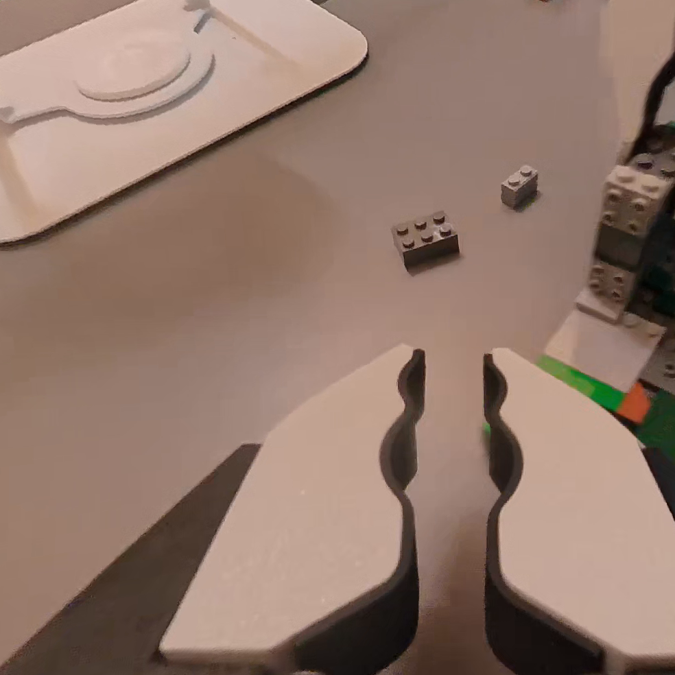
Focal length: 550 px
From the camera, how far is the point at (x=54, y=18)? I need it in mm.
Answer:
approximately 432 mm
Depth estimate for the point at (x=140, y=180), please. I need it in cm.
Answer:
approximately 30.5 cm
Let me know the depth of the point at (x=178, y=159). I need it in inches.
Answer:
approximately 12.0 in
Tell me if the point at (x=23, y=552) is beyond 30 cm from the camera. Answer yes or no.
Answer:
no
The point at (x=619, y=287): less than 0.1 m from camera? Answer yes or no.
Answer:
no
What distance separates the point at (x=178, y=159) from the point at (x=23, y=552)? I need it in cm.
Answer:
approximately 19.0 cm
